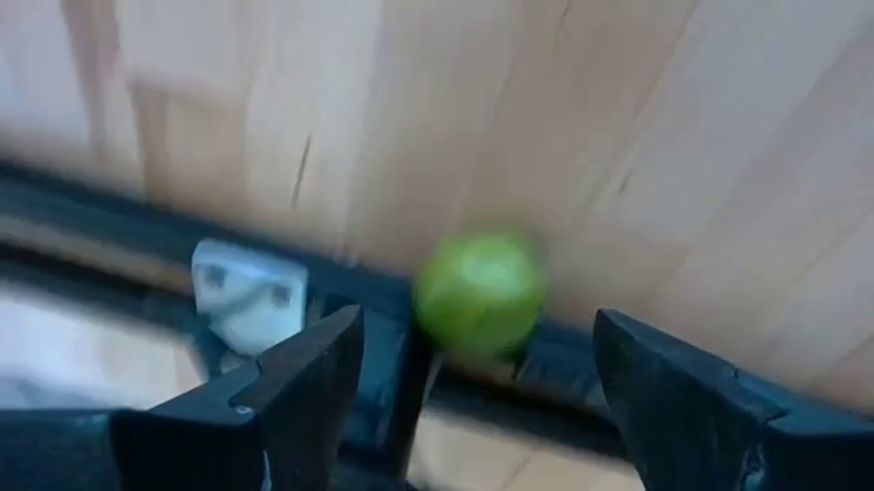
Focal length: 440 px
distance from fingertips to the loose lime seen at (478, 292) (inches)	2.3
